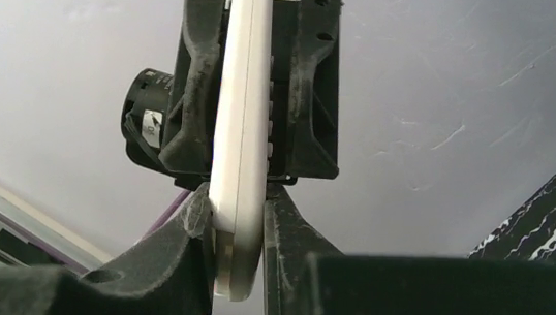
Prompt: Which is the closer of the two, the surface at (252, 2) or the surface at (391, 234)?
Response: The nearer one is the surface at (252, 2).

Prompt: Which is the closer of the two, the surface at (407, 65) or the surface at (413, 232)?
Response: The nearer one is the surface at (407, 65).

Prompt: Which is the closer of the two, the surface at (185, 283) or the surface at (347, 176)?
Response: The nearer one is the surface at (185, 283).

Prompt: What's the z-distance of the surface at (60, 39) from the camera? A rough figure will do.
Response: 69 centimeters from the camera.

